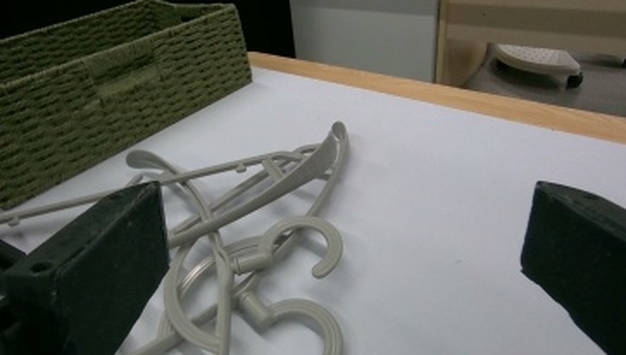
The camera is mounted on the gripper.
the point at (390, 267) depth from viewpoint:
0.284m
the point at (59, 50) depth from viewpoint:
0.587m
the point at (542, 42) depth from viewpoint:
1.245m
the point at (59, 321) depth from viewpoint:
0.057m
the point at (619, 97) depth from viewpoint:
1.496m
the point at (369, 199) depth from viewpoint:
0.346m
